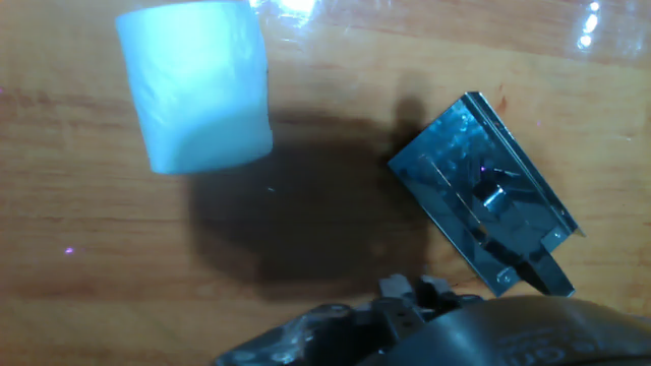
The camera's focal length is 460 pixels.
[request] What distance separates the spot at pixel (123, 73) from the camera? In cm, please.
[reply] approximately 37.6 centimetres
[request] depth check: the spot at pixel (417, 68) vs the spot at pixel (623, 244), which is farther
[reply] the spot at pixel (623, 244)
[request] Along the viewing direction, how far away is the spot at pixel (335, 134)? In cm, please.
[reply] approximately 40.8 centimetres
